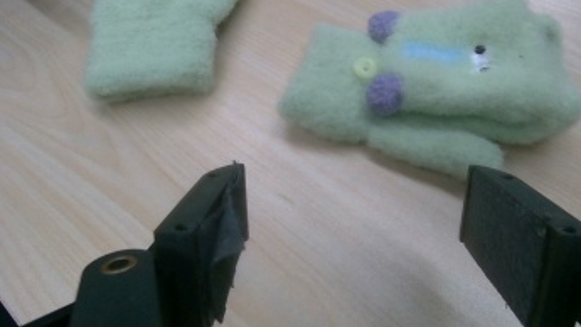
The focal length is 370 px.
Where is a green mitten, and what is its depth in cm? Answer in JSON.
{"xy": [442, 85], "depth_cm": 14.0}
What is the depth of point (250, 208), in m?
0.14
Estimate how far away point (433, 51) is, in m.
0.15
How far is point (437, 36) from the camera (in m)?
0.16
